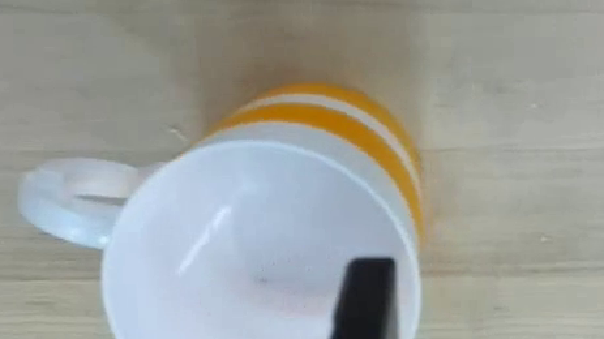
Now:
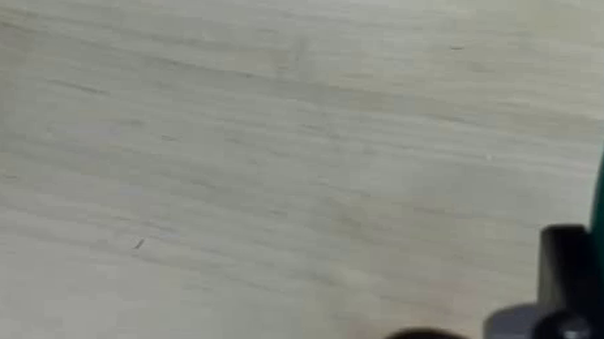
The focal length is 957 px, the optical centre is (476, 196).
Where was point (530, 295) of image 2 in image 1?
out of view
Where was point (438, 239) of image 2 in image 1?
out of view
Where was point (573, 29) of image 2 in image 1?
out of view
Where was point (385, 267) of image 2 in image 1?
out of view
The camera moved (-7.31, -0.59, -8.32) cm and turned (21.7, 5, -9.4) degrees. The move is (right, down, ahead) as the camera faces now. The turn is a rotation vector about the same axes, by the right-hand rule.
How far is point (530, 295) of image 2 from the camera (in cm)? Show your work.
Match in image 1: out of view, so can't triangulate
Depth by eye ≈ 36.4 cm
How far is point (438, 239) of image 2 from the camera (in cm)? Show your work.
Match in image 1: out of view, so can't triangulate
Depth by eye ≈ 36.3 cm
